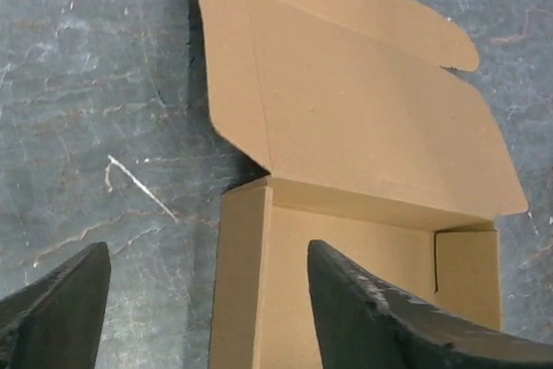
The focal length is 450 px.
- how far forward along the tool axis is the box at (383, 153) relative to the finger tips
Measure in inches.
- 7.2 in.
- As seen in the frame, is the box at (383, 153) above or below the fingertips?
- Above.
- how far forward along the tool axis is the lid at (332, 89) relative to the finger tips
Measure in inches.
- 9.0 in.
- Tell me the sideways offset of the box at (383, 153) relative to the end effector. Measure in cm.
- 14.8 cm right.
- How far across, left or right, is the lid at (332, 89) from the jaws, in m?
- 0.108 m right.
